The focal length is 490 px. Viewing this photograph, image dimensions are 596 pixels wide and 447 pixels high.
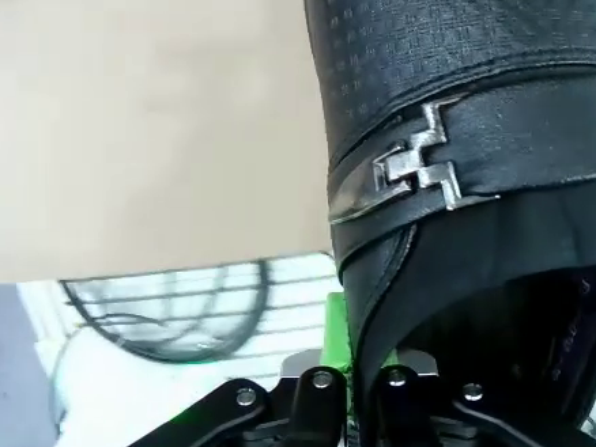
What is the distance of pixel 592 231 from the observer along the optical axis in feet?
0.25

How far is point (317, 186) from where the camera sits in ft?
1.12

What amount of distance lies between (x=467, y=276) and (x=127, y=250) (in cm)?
32.1

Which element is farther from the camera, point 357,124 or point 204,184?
point 204,184

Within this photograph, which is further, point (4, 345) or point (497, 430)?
point (4, 345)

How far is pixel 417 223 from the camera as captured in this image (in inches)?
3.57

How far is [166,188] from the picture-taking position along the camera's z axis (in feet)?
1.13

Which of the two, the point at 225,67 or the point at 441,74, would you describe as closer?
the point at 441,74

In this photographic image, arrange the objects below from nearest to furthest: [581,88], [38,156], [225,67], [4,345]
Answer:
[581,88]
[225,67]
[38,156]
[4,345]

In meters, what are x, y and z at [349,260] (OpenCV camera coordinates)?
(0.011, 0.008, 0.105)

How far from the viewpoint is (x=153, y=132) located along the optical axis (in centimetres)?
33.0

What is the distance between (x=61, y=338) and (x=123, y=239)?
289mm

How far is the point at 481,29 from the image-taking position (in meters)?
0.09

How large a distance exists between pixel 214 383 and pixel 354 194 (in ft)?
1.71

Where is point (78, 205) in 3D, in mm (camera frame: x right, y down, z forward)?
(-168, -11, 350)

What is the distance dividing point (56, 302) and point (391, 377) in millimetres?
541

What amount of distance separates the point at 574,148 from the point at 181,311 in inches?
19.82

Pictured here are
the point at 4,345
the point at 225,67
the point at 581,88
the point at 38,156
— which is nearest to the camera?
the point at 581,88

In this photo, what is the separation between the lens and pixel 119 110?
32.4 centimetres

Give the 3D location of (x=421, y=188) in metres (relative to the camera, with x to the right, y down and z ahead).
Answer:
(0.023, -0.007, 0.090)

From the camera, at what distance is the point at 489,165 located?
84mm

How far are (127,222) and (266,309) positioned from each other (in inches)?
8.74

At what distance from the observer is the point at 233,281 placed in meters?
0.52
